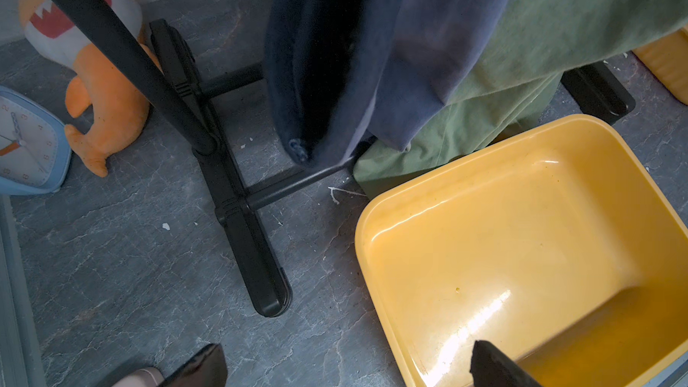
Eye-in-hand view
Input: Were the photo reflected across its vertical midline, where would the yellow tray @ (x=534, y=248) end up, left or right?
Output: left
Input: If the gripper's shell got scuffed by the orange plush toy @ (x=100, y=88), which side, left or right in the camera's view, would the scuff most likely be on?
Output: left
